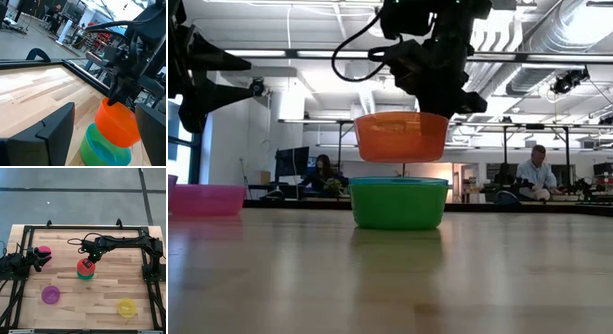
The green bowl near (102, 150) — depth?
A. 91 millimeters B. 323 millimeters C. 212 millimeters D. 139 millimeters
B
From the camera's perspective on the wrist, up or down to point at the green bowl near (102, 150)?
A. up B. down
B
